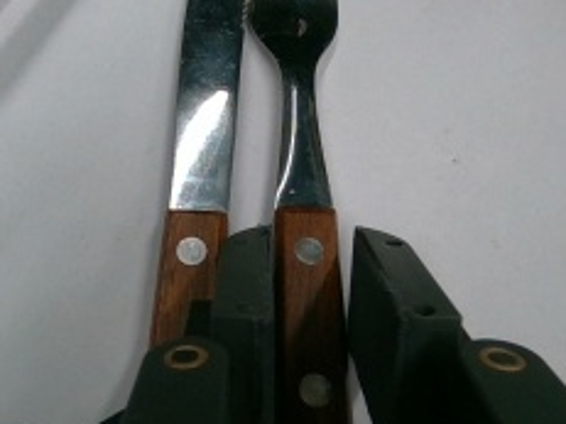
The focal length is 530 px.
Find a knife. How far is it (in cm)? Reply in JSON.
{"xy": [211, 33], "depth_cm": 13.1}
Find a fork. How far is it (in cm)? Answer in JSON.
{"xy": [292, 1], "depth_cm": 13.6}
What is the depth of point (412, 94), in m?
0.131
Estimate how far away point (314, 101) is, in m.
0.127
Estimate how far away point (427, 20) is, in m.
0.140
